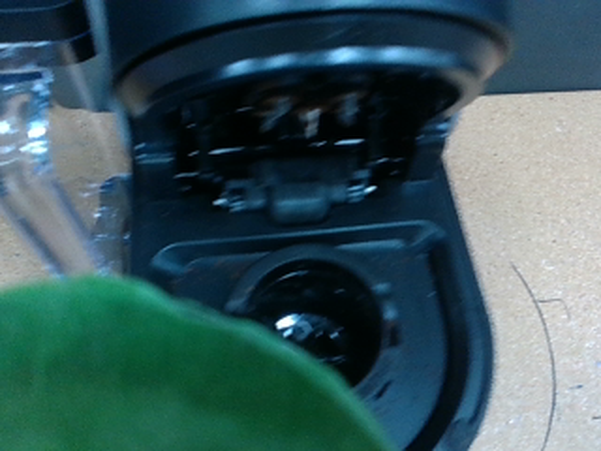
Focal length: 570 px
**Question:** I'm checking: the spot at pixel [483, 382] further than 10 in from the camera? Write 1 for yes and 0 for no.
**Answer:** 0

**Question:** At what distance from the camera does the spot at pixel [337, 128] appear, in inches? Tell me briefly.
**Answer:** About 8.7 in.

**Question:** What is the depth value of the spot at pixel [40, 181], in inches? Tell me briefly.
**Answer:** Roughly 8.8 in.

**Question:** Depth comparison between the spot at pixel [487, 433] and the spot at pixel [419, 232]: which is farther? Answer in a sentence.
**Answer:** My answer is the spot at pixel [487, 433].

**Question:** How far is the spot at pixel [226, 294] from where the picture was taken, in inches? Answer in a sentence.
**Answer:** I'd say 7.9 in.

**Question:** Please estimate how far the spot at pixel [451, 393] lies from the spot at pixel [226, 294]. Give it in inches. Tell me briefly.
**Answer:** Estimated: 3.2 in.

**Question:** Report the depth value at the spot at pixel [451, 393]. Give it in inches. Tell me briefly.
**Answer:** Close to 7.3 in.

